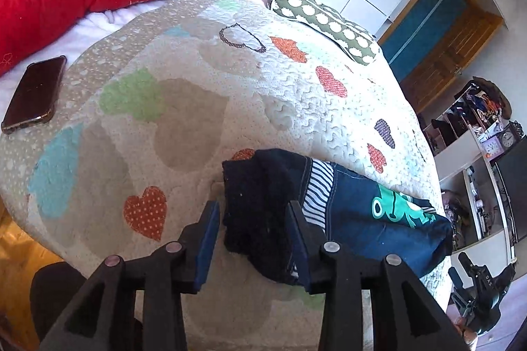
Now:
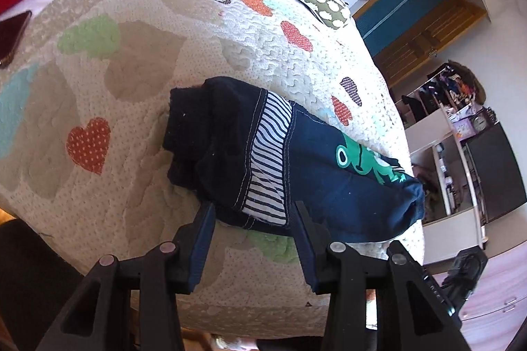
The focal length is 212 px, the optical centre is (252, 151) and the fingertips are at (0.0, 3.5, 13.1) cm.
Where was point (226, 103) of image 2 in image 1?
[276, 179]
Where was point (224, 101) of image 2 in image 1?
[274, 177]
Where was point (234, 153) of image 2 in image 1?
[284, 224]
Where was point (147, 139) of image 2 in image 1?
[202, 208]
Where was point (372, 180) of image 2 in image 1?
[404, 226]
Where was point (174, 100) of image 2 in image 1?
[228, 175]
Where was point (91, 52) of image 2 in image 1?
[136, 114]
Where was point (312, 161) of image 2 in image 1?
[350, 220]
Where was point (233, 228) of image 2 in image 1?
[279, 284]
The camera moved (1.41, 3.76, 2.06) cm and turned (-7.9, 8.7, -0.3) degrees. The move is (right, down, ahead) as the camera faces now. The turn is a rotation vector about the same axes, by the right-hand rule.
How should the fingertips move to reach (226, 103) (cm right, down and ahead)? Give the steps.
Same point in image 1: (276, 179)
Lens distortion: small
With the camera's turn undone = (276, 179) rotated by (7.9, -8.7, 0.3) degrees = (244, 150)
Parallax in y = 150 - 103 = 47 px
Pixels from centre = 150 - 151 = -1 px
Depth = (focal length * move down - pixels from centre * move ahead) / parallax = (212 * 3.76 - (-1) * 2.06) / 47 = (797.12 - (-2.06)) / 47 = 799.18 / 47 = 17.0 cm
Right of the camera = (x - centre x) * depth / focal length = (226 - 252) * 17.0 / 212 = -2.1 cm
Down from the camera = (y - centre y) * depth / focal length = (103 - 151) * 17.0 / 212 = -3.8 cm
Offset = (right, down, depth) - fingertips = (-2.1, -3.8, 17.0) - (0.0, 3.5, 13.1) = (-2.1, -7.3, 3.9) cm
Between the fingers? no
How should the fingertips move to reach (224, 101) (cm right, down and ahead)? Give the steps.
Same point in image 1: (274, 177)
Lens distortion: small
With the camera's turn undone = (274, 177) rotated by (7.9, -8.7, 0.3) degrees = (242, 148)
Parallax in y = 148 - 101 = 47 px
Pixels from centre = 148 - 151 = -3 px
Depth = (focal length * move down - pixels from centre * move ahead) / parallax = (212 * 3.76 - (-3) * 2.06) / 47 = (797.12 - (-6.18)) / 47 = 803.3 / 47 = 17.1 cm
Right of the camera: about -2.4 cm
Down from the camera: about -4.1 cm
Offset = (right, down, depth) - fingertips = (-2.4, -4.1, 17.1) - (0.0, 3.5, 13.1) = (-2.4, -7.6, 4.0) cm
Between the fingers? no
